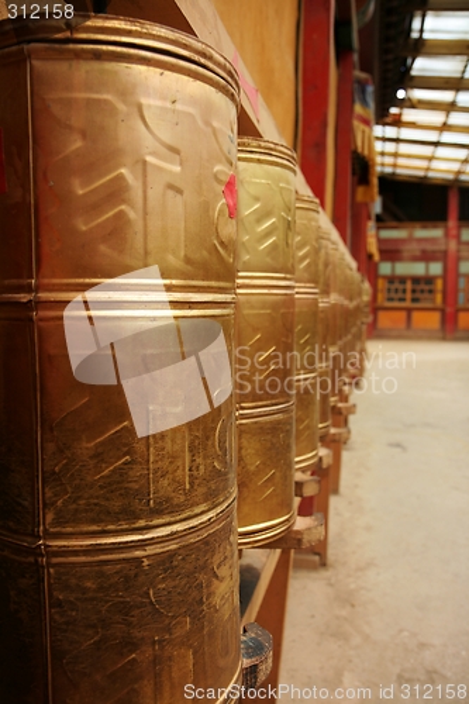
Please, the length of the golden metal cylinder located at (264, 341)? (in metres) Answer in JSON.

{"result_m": 1.02}

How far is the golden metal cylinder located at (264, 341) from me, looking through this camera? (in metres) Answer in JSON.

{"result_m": 2.18}

